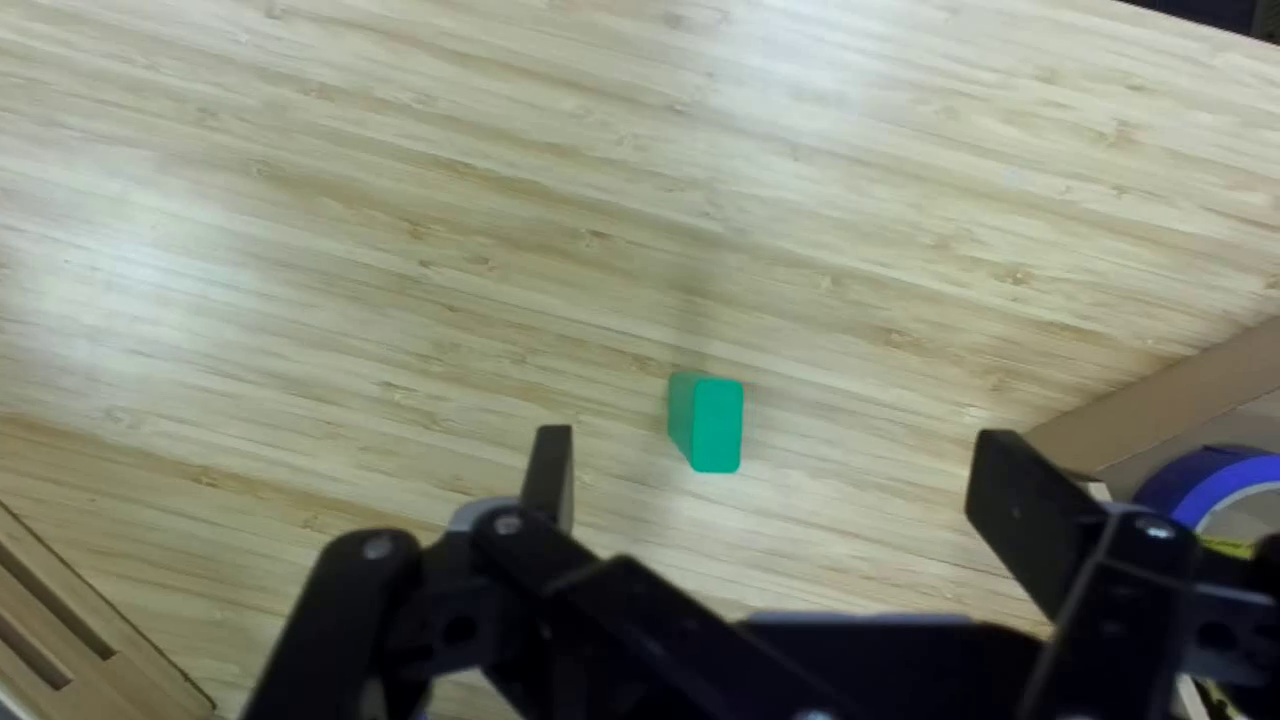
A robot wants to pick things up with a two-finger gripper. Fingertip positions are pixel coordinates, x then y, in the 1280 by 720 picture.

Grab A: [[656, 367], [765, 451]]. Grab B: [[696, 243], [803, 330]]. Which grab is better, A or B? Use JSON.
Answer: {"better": "A", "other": "misses"}

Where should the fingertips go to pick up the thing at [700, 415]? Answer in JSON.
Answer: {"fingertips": [[650, 413], [758, 416]]}

